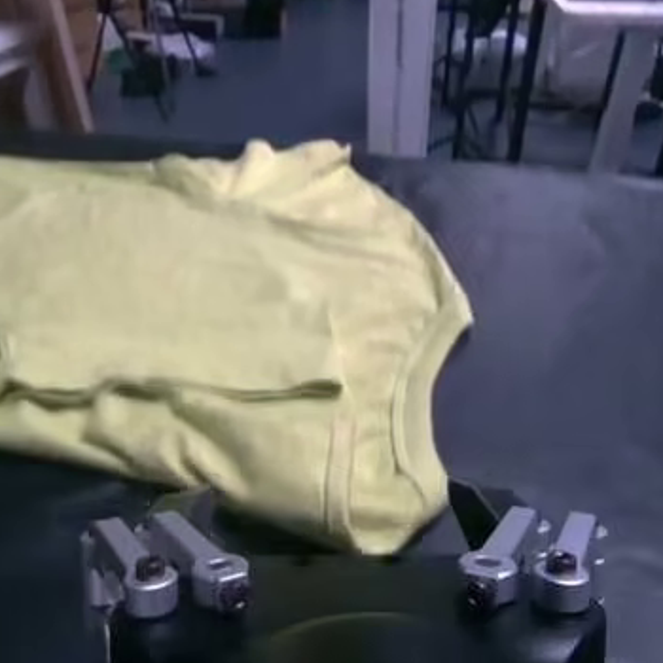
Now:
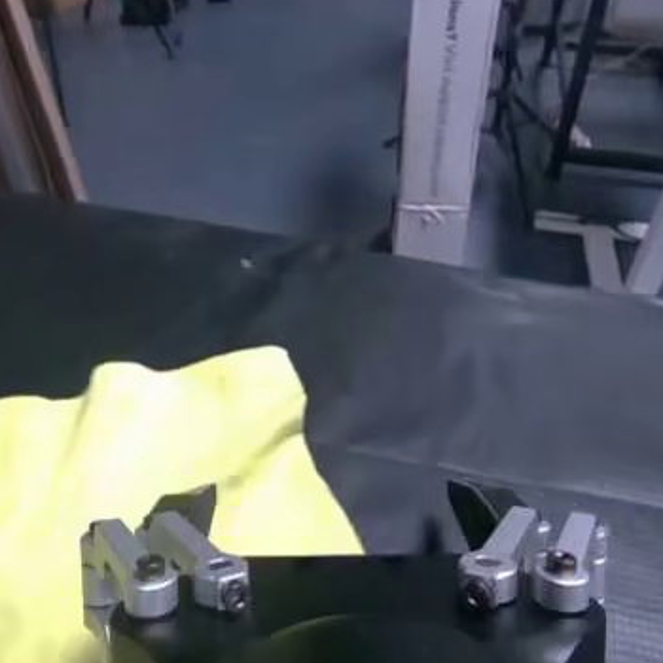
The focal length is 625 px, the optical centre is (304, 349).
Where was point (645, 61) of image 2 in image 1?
[584, 115]
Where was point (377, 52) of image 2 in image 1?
[350, 113]
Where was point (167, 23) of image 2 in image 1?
[164, 92]
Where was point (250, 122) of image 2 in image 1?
hidden
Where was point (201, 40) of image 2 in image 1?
[193, 107]
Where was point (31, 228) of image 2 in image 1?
[125, 146]
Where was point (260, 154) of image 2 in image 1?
hidden
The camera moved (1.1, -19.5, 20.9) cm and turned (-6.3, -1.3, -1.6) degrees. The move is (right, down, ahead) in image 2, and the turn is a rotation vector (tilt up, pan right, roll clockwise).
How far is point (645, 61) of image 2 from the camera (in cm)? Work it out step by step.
Same point in image 1: (584, 115)
Lens distortion: small
Corrected for the turn = (584, 115) rotated by (6.3, 1.3, 1.6) degrees = (623, 39)
Disparity in x = 623 − 645 = -22 px
Pixels from centre = 623 − 304 = 319 px
Depth = (focal length × move right − pixels from centre × move ahead) / disparity = (625 × 1.1 − 319 × 20.9) / (-22) = (687.5 − 6667.1) / (-22) = -5979.6 / (-22) = 271.8 cm
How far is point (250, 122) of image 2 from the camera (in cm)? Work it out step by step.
Same point in image 1: hidden, so can't triangulate
Depth by eye ≈ 235.4 cm
